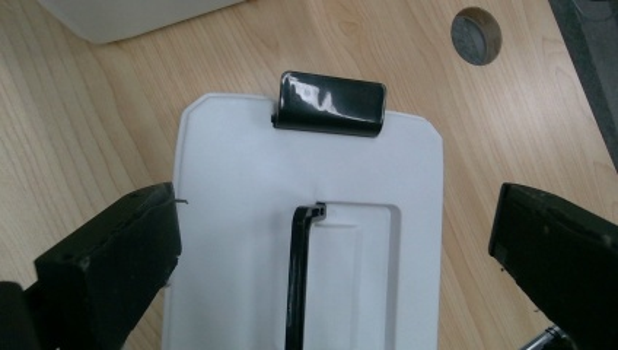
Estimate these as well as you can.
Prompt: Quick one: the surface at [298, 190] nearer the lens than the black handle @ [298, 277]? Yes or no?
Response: no

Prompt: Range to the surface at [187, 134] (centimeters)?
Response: Roughly 18.4 cm.

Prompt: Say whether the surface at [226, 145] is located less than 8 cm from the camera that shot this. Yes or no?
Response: no

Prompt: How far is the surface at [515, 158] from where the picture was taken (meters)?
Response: That's 0.266 m.

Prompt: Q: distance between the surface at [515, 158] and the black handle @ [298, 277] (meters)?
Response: 0.221 m or so.

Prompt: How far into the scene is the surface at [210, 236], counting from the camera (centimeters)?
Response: It's roughly 18.4 cm from the lens.

